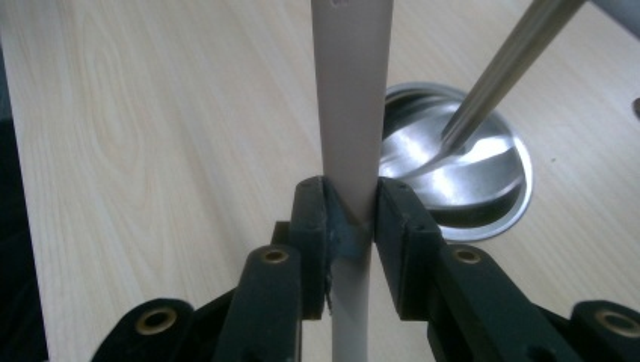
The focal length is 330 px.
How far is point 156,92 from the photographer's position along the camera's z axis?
259mm

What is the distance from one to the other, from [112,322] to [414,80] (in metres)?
0.293

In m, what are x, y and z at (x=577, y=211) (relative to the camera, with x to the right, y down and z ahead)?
(0.204, 0.024, 0.256)

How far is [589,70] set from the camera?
0.340 m

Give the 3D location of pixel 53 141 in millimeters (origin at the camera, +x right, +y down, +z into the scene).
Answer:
(-189, -29, 231)

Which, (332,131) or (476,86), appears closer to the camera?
(332,131)

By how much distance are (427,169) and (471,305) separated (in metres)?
0.206

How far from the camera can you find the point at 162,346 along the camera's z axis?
52mm

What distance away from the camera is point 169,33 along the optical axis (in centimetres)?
28.8

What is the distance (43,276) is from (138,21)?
0.223 m

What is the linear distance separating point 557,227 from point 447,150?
10.1cm

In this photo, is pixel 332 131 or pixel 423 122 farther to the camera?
pixel 423 122

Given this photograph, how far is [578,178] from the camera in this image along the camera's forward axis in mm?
272

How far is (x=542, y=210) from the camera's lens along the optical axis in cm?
25.3

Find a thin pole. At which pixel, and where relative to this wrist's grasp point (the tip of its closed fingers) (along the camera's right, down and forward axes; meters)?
(513,56), offset (0.092, -0.073, 0.056)

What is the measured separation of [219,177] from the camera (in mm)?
234

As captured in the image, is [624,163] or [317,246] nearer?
[317,246]

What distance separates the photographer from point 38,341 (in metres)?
0.233
